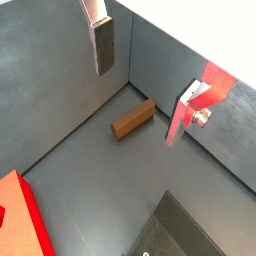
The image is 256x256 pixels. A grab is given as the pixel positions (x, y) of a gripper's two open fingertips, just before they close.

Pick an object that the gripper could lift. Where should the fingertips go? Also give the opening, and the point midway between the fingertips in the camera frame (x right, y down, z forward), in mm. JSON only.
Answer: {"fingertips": [[139, 140], [140, 102]], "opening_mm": 83, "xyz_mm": [33, -15, 351]}

